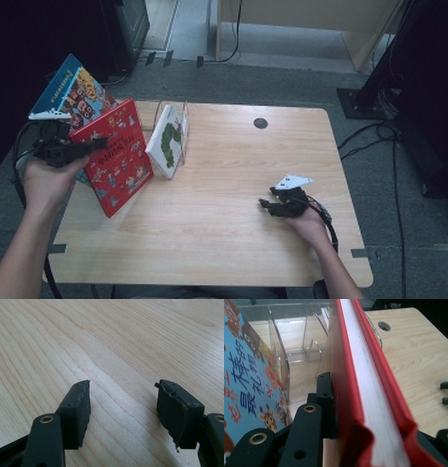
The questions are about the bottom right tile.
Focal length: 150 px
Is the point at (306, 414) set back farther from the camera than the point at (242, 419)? No.
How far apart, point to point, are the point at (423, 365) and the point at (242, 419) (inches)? 20.7
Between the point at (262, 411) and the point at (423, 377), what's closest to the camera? point at (262, 411)
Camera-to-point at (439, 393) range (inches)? 17.9
